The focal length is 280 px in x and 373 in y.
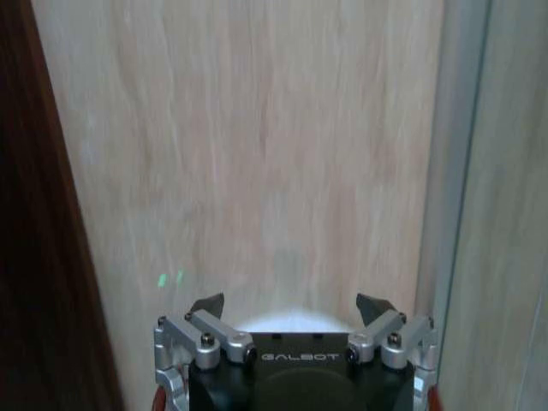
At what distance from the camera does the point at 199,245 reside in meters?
0.47

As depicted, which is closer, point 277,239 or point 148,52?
point 148,52

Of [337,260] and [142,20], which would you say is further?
[337,260]

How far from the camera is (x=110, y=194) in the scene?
0.44 m

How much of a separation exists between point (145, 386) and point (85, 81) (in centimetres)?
41.7

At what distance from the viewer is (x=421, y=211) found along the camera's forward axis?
1.599 ft

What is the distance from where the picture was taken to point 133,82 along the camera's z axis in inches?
15.70

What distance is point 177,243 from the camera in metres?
0.47

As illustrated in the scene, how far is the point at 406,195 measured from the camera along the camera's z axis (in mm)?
478

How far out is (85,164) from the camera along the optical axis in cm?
42.3

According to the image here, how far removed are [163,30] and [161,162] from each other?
0.14m

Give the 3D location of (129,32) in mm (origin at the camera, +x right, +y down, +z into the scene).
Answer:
(-205, -184, 381)

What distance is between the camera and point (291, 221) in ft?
1.56

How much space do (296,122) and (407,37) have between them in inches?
7.31

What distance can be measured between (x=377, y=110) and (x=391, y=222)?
151mm

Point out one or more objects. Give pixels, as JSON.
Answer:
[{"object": "towel", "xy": [282, 319]}]

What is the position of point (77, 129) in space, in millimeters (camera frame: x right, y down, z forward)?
(-297, -90, 408)
